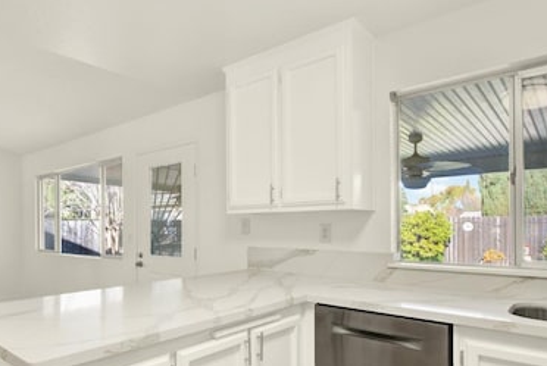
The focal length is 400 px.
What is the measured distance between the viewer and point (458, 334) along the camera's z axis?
5.19 ft

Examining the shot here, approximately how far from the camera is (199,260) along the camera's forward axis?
335 cm

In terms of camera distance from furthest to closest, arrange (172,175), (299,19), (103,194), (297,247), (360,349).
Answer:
(103,194), (172,175), (297,247), (299,19), (360,349)

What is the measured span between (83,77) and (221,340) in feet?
8.56

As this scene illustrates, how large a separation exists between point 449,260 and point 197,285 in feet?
4.55

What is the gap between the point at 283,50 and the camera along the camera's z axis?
251 cm

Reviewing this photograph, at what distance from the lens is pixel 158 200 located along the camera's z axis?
381 cm

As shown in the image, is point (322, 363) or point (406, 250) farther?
point (406, 250)

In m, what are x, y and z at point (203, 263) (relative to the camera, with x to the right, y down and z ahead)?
(-0.61, 0.70, 3.32)

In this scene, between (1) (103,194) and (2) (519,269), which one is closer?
(2) (519,269)

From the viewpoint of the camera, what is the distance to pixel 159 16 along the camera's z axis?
2.24 m

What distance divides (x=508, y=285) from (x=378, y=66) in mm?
1383

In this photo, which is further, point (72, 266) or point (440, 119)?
point (72, 266)

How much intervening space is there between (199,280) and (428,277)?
1.28m

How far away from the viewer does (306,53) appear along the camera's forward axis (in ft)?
7.94

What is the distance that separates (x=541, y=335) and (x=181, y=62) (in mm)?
2442

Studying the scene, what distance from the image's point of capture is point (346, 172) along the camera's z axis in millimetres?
2233

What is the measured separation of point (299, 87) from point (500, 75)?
1012 mm

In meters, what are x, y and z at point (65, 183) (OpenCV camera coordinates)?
(-2.85, 0.00, 5.17)

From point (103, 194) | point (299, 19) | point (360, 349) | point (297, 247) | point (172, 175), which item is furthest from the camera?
point (103, 194)

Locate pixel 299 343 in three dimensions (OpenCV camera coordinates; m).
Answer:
(0.12, 0.79, 1.92)

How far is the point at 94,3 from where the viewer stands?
2105 mm

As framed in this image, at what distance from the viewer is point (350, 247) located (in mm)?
2519
